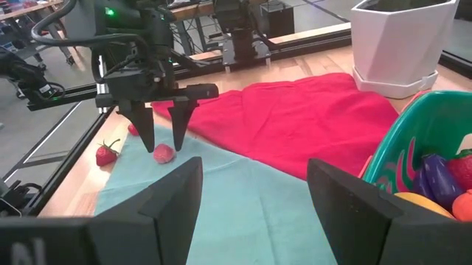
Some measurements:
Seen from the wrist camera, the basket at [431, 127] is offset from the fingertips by 20.1 centimeters right.
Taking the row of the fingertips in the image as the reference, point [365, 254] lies below it.
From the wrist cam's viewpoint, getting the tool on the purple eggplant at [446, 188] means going down.
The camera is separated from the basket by 25.4 centimeters.
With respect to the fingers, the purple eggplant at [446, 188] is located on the right.
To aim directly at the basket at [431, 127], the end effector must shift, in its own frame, down.
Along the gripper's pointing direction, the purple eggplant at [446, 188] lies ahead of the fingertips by 9.5 centimeters.
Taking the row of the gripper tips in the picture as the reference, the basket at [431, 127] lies above it.
